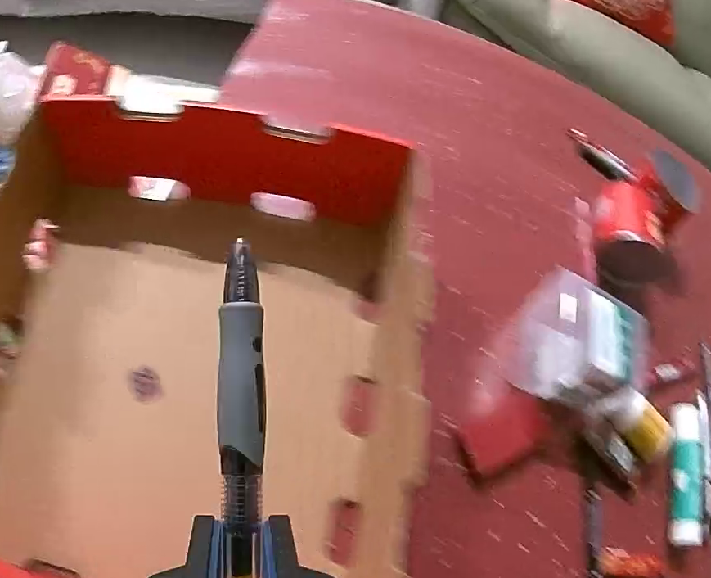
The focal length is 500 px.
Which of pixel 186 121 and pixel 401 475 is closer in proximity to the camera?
pixel 401 475

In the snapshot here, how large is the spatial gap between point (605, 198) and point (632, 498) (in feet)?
0.831

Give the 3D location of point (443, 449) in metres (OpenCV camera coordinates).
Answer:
(0.060, 0.100, 0.312)

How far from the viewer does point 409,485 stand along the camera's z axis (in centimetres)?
22.2

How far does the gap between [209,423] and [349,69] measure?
0.381 metres

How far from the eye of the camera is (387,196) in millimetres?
348

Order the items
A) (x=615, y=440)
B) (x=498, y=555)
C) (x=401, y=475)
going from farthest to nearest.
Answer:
(x=615, y=440)
(x=498, y=555)
(x=401, y=475)

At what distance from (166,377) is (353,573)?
0.162 m

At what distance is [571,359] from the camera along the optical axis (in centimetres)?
31.8

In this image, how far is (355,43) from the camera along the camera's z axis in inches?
20.34

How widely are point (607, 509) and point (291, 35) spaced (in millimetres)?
532

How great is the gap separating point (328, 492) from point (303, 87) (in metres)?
0.363

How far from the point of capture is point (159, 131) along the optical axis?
1.019ft

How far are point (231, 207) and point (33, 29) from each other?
133.9 cm

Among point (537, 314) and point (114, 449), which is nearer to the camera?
point (114, 449)

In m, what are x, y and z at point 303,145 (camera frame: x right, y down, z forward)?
(-0.030, -0.094, 0.316)

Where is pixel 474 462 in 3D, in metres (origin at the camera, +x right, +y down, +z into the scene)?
(0.082, 0.109, 0.312)

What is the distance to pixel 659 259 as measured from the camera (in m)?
0.384

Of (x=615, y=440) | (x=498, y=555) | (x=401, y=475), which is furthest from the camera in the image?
(x=615, y=440)

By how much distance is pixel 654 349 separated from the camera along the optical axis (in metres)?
0.414

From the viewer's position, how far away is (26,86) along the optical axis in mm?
551

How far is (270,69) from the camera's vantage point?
0.463 meters
